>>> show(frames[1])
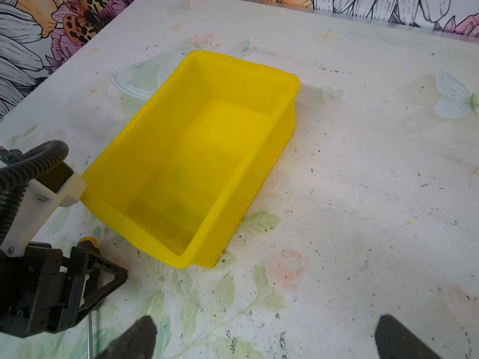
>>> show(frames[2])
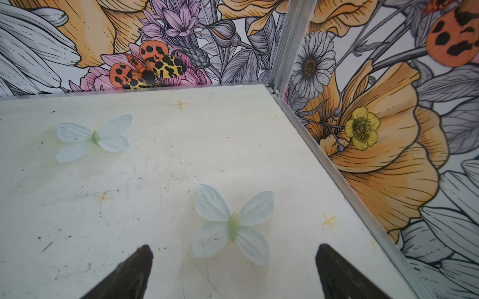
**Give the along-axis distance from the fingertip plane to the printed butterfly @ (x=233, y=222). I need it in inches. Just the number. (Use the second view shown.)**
3.4

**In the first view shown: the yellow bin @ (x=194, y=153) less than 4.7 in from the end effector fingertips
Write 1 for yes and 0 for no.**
0

